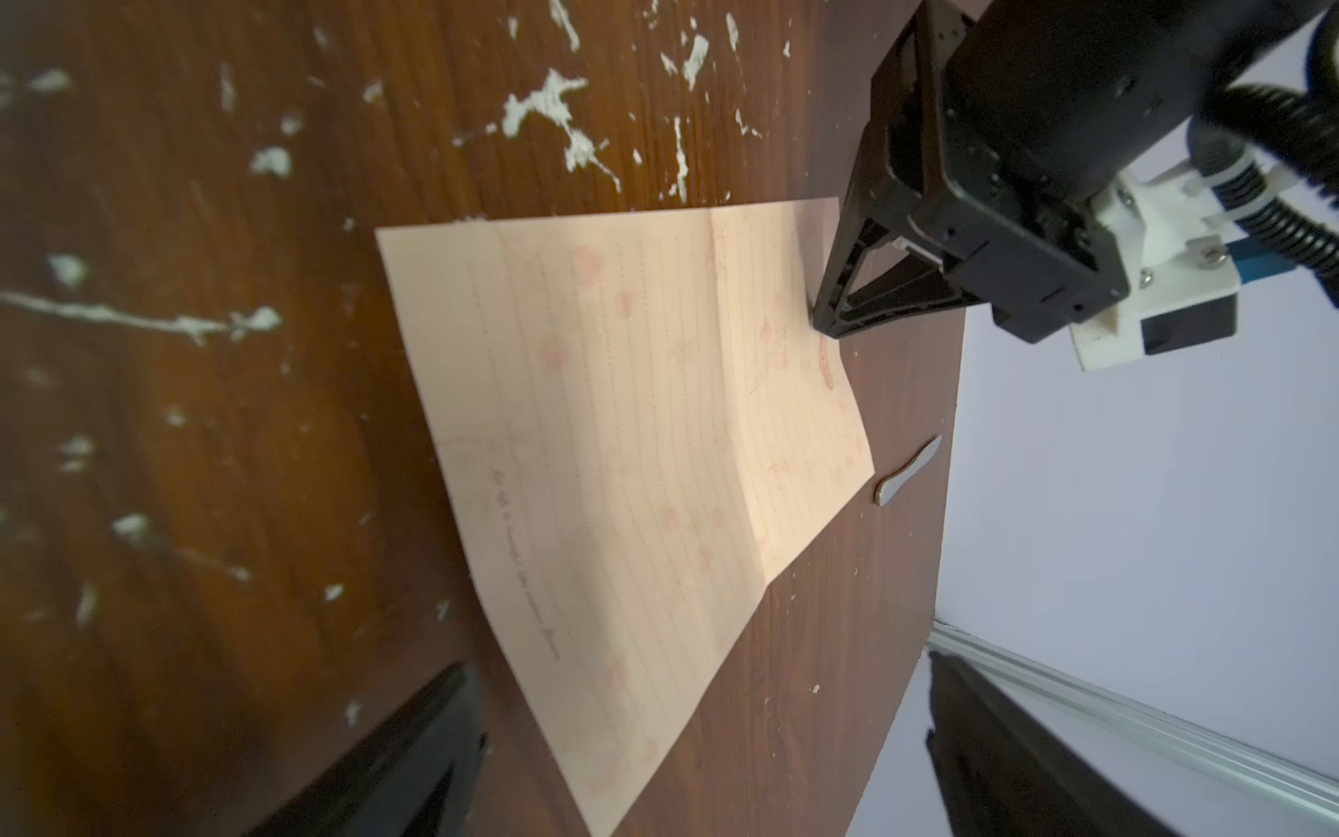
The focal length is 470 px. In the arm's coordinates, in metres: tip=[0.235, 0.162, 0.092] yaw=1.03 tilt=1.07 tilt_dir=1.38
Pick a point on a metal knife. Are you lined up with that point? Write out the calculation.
Metal knife: at (904, 472)
Where the gripper would land if lowered vertically: (474, 597)
Gap right in the image ≈ 0.388 m
Gap up in the image ≈ -0.044 m (measured parallel to the ground, though from here the point appears above the landing spot)
Image right, in the arm's axes = (cos(yaw), sin(yaw)) = (cos(1.03), sin(1.03)) = (0.515, 0.857)
Image up, in the arm's axes = (-sin(yaw), cos(yaw)) = (-0.857, 0.515)
Move = gap right × image right + gap up × image up = 0.388 × (0.515, 0.857) + (-0.044) × (-0.857, 0.515) = (0.238, 0.310) m
Target = tip + move = (0.235, 0.162) + (0.238, 0.310) = (0.473, 0.472) m
Distance to move = √(0.238² + 0.310²) = 0.391 m
Lined up (within 0.02 m)? 0.391 ≥ 0.02, so no
